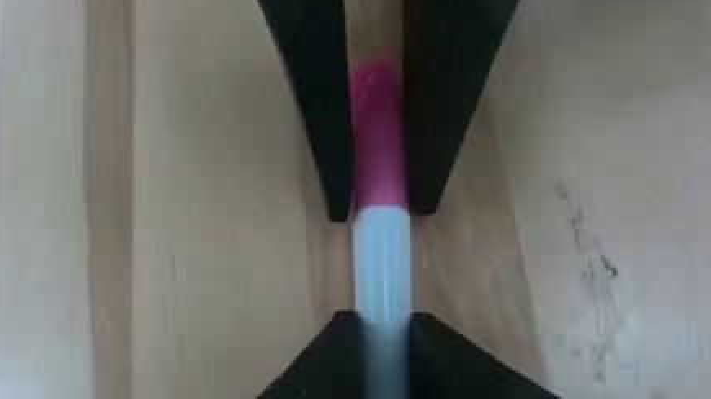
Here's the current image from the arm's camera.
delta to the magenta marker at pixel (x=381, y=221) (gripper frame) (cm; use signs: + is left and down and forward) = [+0.1, -2.1, +0.6]
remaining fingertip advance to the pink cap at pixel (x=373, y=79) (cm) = 3.4
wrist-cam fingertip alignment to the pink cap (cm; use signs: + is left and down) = [+0.1, -4.7]
